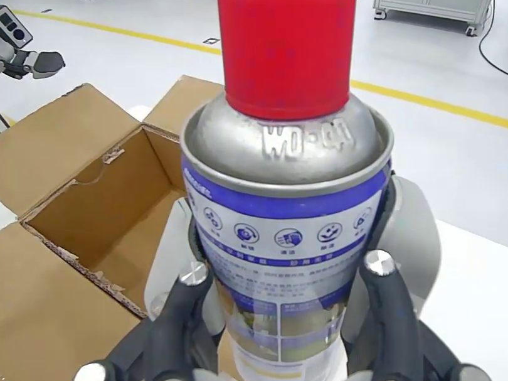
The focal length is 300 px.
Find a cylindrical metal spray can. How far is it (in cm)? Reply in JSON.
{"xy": [288, 159], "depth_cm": 7.1}
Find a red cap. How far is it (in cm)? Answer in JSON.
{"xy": [285, 28], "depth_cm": 6.2}
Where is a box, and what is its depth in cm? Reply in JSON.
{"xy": [42, 302], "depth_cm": 30.5}
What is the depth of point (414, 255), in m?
0.090
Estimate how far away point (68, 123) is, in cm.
45.6
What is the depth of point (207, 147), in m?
0.078
